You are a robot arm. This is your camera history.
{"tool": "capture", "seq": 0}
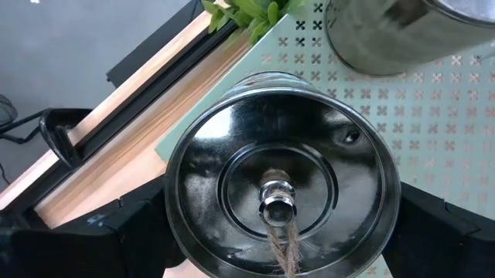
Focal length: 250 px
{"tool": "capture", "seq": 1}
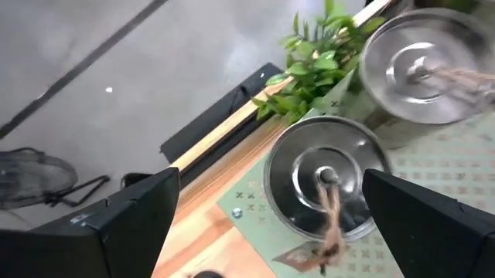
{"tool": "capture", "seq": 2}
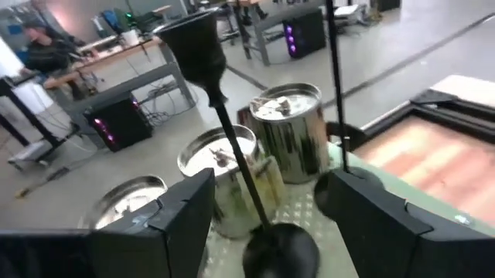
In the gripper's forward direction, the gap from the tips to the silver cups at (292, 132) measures 0.139 meters.
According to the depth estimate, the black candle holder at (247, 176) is 0.164 meters from the camera.
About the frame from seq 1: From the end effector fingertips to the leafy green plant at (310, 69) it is 0.185 meters.
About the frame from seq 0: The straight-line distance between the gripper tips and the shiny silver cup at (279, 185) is 0.032 meters.
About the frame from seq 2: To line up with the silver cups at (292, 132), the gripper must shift right.
